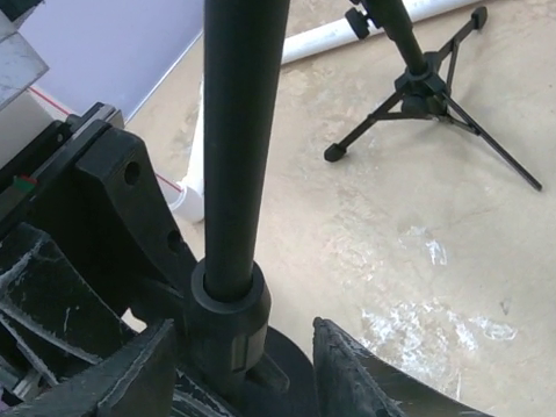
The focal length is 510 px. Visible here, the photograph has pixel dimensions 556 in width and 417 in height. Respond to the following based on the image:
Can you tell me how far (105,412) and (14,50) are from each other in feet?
0.241

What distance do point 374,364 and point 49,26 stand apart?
0.712 m

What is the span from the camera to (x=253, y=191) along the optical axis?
9.8 cm

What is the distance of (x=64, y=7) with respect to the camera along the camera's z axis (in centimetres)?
67.0

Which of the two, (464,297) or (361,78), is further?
(361,78)

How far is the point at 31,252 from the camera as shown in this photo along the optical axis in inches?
5.09

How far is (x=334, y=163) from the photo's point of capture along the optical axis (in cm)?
50.8

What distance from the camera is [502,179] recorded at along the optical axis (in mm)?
413

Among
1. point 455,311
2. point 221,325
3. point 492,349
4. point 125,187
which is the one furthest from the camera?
point 455,311

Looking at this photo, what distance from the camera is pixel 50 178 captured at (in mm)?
144

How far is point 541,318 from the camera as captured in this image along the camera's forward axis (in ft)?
1.163

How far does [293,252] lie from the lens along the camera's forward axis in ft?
1.597

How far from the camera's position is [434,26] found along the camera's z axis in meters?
0.516

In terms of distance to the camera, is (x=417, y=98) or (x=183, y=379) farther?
(x=417, y=98)

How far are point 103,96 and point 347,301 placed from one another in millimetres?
525

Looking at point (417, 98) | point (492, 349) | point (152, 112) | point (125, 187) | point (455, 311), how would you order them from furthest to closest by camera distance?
point (152, 112) > point (417, 98) > point (455, 311) > point (492, 349) > point (125, 187)

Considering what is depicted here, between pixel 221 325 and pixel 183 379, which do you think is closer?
pixel 221 325

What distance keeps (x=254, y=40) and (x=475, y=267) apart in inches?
14.24

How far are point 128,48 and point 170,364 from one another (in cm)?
70.0

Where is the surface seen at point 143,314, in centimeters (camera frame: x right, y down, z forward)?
(-5.1, 4.0, 18.4)

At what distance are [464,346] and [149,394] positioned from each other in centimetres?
31.8

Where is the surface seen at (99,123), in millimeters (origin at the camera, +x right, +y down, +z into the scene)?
(-58, -27, 160)

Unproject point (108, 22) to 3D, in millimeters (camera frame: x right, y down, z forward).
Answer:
(-239, -261, 711)
